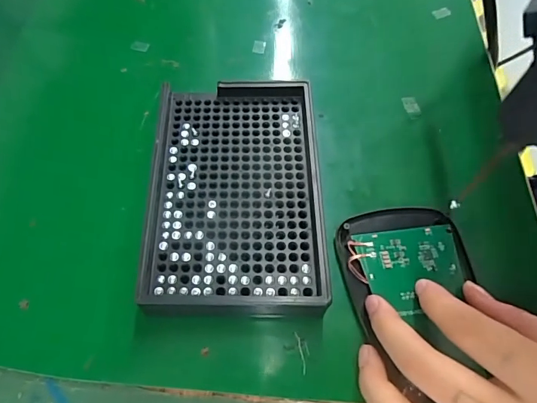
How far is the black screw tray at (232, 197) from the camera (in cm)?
23.2
